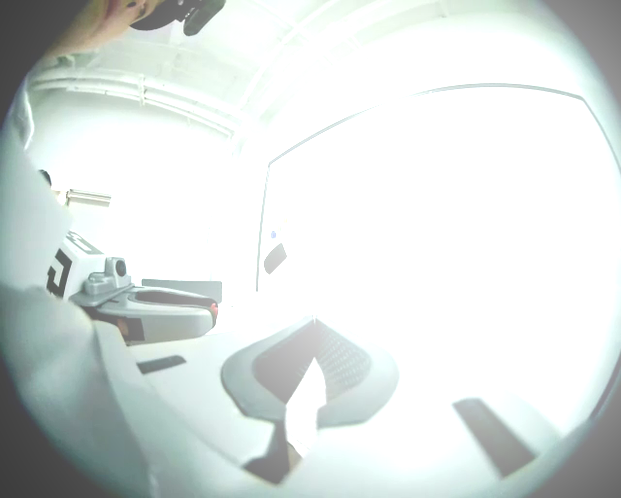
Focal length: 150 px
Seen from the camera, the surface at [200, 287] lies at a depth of 1.15 metres.
